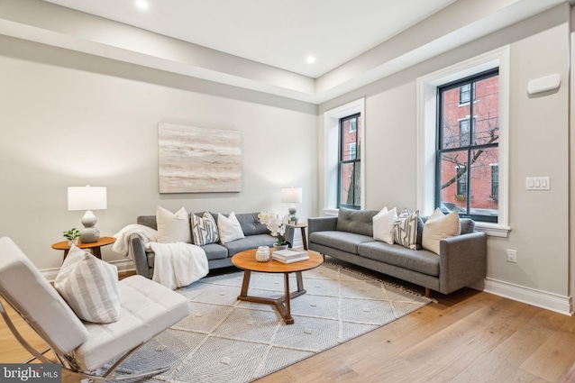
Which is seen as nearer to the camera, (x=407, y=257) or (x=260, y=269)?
(x=260, y=269)

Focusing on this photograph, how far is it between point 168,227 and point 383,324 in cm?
261

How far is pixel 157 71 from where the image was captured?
3883mm

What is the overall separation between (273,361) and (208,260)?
5.87 feet

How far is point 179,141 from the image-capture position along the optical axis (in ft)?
13.1

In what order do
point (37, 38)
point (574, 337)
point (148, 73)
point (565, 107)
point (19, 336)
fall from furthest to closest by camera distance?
point (148, 73)
point (37, 38)
point (565, 107)
point (574, 337)
point (19, 336)

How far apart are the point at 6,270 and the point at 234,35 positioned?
3364 millimetres

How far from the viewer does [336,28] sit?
3.40 meters

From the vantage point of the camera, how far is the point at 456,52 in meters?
3.28

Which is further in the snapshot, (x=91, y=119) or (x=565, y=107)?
(x=91, y=119)

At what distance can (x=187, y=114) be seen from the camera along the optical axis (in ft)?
13.5

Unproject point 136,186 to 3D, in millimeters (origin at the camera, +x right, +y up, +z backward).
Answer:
(-2055, 73, -3755)

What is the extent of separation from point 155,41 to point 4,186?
94.0 inches

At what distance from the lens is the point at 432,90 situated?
3.66 m

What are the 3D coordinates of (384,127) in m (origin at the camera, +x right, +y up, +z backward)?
(1.46, 0.96, -4.16)

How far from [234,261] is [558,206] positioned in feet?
9.82

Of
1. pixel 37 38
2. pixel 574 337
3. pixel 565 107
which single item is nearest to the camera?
pixel 574 337

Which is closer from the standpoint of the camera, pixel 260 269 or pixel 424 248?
pixel 260 269

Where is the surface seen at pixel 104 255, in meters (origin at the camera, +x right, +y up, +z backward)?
(-2.36, -0.83, -3.56)

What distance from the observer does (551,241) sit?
254cm

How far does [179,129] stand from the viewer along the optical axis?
13.2 feet

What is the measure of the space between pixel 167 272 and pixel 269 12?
10.2 ft

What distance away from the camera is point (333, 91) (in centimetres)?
475
